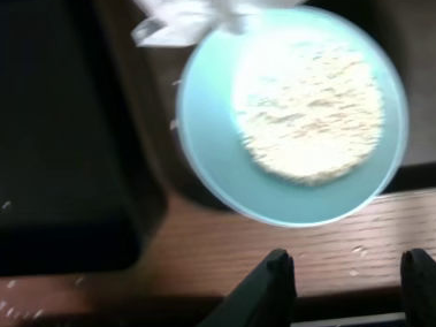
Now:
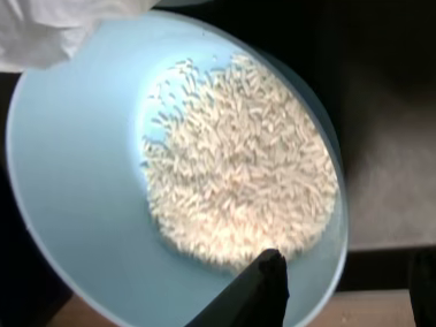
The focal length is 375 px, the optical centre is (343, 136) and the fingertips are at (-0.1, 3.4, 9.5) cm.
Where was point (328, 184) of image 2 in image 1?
[378, 119]
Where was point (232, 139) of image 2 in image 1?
[314, 91]
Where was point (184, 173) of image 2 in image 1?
[275, 115]
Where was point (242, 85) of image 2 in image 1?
[322, 55]
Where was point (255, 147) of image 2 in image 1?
[331, 95]
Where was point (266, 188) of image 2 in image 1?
[338, 121]
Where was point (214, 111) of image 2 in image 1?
[301, 73]
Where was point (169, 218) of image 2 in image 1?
[263, 148]
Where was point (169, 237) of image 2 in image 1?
[260, 162]
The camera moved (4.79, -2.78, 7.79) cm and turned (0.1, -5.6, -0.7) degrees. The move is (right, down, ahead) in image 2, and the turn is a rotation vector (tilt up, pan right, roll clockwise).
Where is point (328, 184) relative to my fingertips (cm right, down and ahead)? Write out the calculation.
In image 1: (378, 119)
Lens distortion: small
Without the rotation = (378, 119) rotated by (-0.1, 5.6, 0.7) degrees = (416, 120)
Disparity in x = 416 - 328 = 88 px
Pixels from centre = 416 - 343 = 73 px
Depth = (focal length * move right - pixels from centre * move ahead) / disparity = (375 * 4.79 - 73 * 7.79) / 88 = (1796.25 - 568.67) / 88 = 1227.58 / 88 = 13.9 cm
Right of the camera = (x - centre x) * depth / focal length = (328 - 343) * 13.9 / 375 = -0.6 cm
Down from the camera = (y - centre y) * depth / focal length = (184 - 136) * 13.9 / 375 = 1.8 cm
Offset = (right, down, depth) - fingertips = (-0.6, 1.8, 13.9) - (-0.1, 3.4, 9.5) = (-0.5, -1.6, 4.4) cm
Would closing now pinch that exact spot? no
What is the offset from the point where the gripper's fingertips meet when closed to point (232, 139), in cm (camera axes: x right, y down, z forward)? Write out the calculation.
In image 1: (314, 91)
Lens distortion: small
Without the rotation = (314, 91) rotated by (-0.1, 5.6, 0.7) degrees = (351, 92)
Disparity in x = 351 - 232 = 119 px
Pixels from centre = 351 - 343 = 8 px
Depth = (focal length * move right - pixels from centre * move ahead) / disparity = (375 * 4.79 - 8 * 7.79) / 119 = (1796.25 - 62.32) / 119 = 1733.93 / 119 = 14.6 cm
Right of the camera = (x - centre x) * depth / focal length = (232 - 343) * 14.6 / 375 = -4.3 cm
Down from the camera = (y - centre y) * depth / focal length = (139 - 136) * 14.6 / 375 = 0.1 cm
Offset = (right, down, depth) - fingertips = (-4.3, 0.1, 14.6) - (-0.1, 3.4, 9.5) = (-4.2, -3.3, 5.1) cm
Would closing now pinch that exact spot? no
